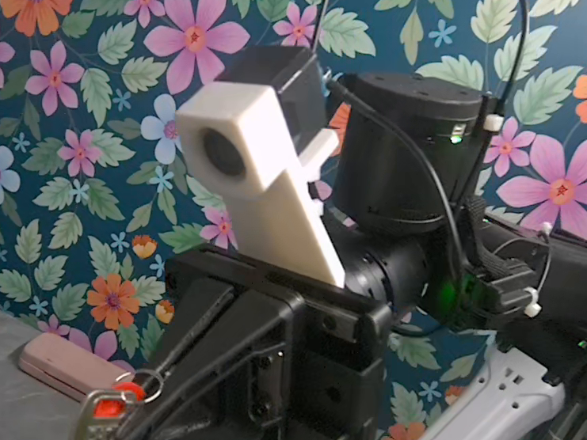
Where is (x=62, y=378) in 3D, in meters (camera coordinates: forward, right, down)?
(0.645, -0.305, 0.195)

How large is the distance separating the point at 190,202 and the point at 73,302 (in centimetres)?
25.6

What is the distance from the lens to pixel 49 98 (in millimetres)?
772

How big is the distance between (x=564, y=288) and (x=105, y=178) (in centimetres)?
61.3

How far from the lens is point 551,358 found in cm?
49.0

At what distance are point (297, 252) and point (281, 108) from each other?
0.057 metres

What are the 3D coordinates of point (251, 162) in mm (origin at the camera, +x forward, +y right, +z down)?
(177, -15, -17)

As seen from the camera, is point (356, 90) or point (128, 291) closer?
point (356, 90)

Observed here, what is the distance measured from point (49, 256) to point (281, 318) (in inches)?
28.62

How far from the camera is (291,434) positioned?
20.7 cm

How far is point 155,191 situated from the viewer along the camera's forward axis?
0.777 metres

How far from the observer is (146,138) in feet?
2.514

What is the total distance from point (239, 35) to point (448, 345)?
486 millimetres

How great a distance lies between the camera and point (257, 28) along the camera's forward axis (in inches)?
28.72

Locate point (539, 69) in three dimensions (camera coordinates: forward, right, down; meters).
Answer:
(0.706, 0.283, -0.161)

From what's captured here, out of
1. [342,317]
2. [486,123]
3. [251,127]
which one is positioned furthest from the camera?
[486,123]

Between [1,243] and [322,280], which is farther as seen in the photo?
[1,243]

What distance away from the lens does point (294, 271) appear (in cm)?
22.0

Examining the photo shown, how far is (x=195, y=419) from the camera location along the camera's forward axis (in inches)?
7.37

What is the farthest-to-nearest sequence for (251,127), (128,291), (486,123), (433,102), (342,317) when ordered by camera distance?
(128,291), (486,123), (433,102), (342,317), (251,127)

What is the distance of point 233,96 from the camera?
0.585ft

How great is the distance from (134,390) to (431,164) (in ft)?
0.528

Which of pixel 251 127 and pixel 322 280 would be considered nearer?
pixel 251 127
